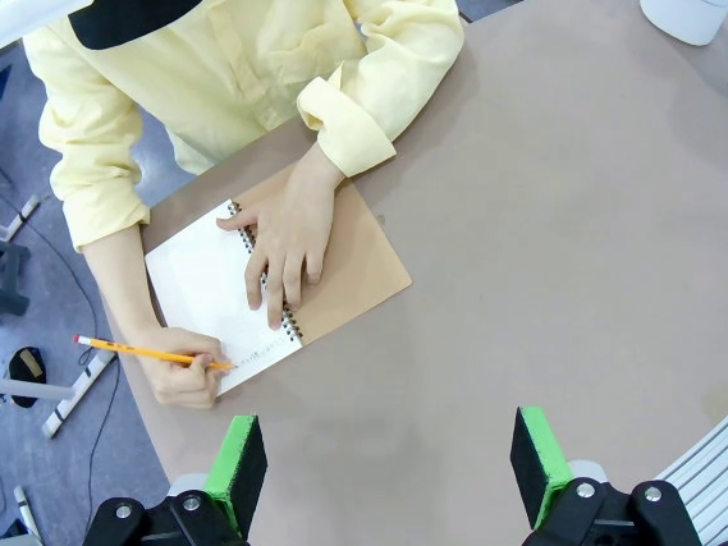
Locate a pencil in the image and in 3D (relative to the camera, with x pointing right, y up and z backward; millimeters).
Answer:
(149, 352), at (-233, -85, -460)

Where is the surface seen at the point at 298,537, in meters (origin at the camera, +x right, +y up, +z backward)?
(-0.072, -0.290, -0.448)

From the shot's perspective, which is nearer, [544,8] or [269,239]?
[269,239]

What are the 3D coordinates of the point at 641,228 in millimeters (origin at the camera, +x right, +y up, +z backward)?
(315, 52, -460)

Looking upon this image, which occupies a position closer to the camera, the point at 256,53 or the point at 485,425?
the point at 485,425

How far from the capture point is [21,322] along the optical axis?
167.0 centimetres

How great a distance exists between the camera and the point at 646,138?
483mm

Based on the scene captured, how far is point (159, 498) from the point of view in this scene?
4.640ft

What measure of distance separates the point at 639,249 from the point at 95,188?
25.77 inches

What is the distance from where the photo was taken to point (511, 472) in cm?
42.7

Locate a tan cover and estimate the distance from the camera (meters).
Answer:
[358, 266], 0.510 meters

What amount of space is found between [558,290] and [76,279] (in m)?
1.82

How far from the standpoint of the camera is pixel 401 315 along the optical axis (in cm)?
48.9

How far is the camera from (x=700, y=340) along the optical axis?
1.365 ft

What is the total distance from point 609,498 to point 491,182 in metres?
0.46

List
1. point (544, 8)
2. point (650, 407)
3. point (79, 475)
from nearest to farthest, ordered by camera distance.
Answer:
point (650, 407)
point (544, 8)
point (79, 475)

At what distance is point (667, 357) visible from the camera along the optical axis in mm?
421

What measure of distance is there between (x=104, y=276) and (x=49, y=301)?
60.53 inches

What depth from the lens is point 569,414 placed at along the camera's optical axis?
43.0cm
